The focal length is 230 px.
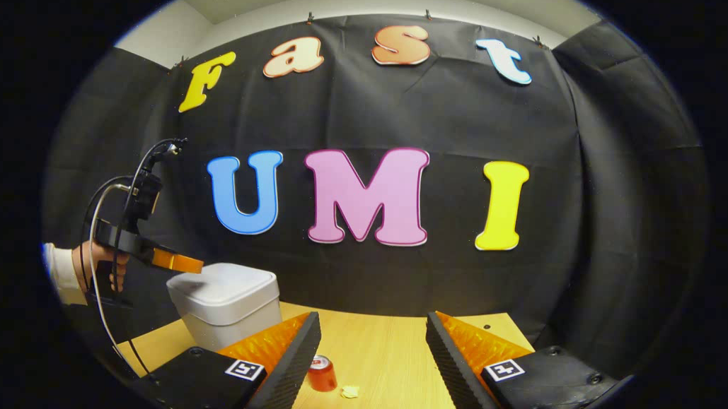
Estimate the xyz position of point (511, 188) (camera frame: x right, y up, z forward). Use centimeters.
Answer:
(45.3, 6.1, 59.3)

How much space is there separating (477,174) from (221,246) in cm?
93.1

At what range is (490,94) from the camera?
1.965 ft

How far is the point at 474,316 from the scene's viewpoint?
0.660 metres

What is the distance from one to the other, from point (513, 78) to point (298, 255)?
42.71 inches

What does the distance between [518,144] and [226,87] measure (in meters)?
1.025

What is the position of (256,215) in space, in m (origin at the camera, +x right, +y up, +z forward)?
(-0.357, -0.036, 0.692)

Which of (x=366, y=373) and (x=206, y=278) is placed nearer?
(x=206, y=278)

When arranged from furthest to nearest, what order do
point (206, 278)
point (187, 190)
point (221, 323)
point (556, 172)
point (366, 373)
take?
point (187, 190), point (556, 172), point (366, 373), point (206, 278), point (221, 323)

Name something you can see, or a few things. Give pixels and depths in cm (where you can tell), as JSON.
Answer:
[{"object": "wooden tabletop", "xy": [393, 353], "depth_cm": 52.0}, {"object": "small crumpled paper", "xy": [351, 391]}, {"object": "pop can", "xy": [322, 373], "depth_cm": 29.1}, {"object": "bin", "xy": [223, 304], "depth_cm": 27.5}]

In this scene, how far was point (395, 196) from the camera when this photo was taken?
2.077 ft

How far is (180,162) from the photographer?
67.4 centimetres

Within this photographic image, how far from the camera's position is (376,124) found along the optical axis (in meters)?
0.627

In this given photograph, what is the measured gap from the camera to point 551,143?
576 millimetres

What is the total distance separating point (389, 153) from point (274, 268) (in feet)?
1.889

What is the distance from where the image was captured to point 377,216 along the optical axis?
651mm

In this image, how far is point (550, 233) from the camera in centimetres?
58.6

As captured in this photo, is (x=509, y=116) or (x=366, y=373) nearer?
(x=366, y=373)
